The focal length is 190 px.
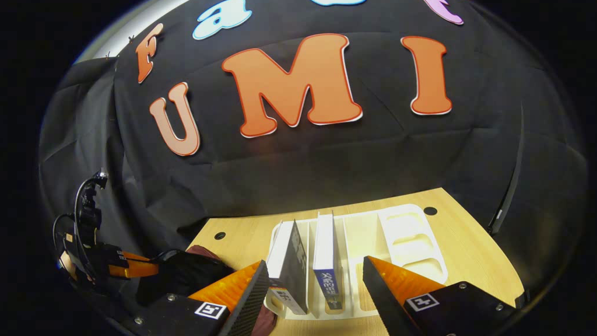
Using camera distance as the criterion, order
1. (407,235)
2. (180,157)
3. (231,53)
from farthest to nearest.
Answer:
(180,157)
(231,53)
(407,235)

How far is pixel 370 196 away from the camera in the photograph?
2.236 feet

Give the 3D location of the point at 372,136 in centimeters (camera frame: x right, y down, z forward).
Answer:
(23.1, -11.7, 55.5)

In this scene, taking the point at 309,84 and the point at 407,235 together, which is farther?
the point at 309,84

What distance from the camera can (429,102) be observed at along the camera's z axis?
0.46 meters

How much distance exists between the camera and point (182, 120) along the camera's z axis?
57.7 cm

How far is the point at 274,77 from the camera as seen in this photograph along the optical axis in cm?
49.0

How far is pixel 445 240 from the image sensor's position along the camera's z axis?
425mm

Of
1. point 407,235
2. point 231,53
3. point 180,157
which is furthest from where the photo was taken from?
point 180,157

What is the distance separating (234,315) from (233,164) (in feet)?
2.07

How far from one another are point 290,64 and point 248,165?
40.9 cm

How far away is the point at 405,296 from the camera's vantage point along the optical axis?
69 millimetres

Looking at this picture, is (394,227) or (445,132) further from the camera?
(445,132)

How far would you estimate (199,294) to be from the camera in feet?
0.27

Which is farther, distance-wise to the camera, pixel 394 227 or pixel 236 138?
pixel 236 138

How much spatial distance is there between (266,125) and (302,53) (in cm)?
27.5

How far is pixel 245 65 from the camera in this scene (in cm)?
47.6

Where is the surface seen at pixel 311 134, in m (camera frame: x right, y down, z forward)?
(0.040, -0.118, 0.572)

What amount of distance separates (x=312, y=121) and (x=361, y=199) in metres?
0.39

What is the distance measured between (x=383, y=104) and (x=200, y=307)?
0.61m

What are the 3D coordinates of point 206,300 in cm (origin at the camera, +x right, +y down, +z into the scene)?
(-5.8, 8.9, 7.6)

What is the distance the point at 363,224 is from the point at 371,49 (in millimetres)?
558

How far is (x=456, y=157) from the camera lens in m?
0.54
